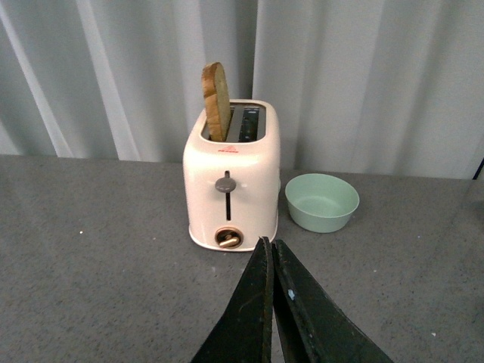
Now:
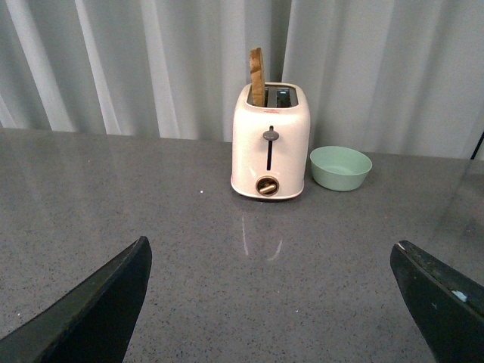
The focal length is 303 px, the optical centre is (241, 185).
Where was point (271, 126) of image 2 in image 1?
[227, 171]
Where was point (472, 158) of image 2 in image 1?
[475, 178]
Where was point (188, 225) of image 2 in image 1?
[131, 292]
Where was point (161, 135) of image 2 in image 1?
[120, 158]
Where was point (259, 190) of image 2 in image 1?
[219, 244]
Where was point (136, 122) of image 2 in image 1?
[90, 143]
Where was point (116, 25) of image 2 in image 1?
[51, 32]
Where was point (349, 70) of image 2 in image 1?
[332, 82]
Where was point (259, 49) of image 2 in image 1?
[214, 65]
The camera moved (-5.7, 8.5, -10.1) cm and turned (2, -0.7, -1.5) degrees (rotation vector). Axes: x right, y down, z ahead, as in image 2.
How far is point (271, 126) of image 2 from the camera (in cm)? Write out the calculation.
In image 1: (227, 171)
Lens distortion: small
With the camera's turn undone = (227, 171) rotated by (-2, 0.7, 1.5) degrees = (231, 181)
Parallax in y = 181 − 126 = 55 px
Pixels from centre = 181 − 185 = -4 px
Depth = (focal length × move down − pixels from centre × move ahead) ÷ parallax = (303 × 8.5 − (-4) × (-10.1)) ÷ 55 = (2575.5 − 40.4) ÷ 55 = 2535.1 ÷ 55 = 46.1 cm
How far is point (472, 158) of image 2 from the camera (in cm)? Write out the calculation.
In image 1: (475, 178)
Lens distortion: small
With the camera's turn undone = (475, 178) rotated by (-2, 0.7, 1.5) degrees = (481, 195)
Parallax in y = 195 − 158 = 37 px
Pixels from centre = 195 − 185 = 10 px
Depth = (focal length × move down − pixels from centre × move ahead) ÷ parallax = (303 × 8.5 − 10 × (-10.1)) ÷ 37 = (2575.5 − (-101)) ÷ 37 = 2676.5 ÷ 37 = 72.3 cm
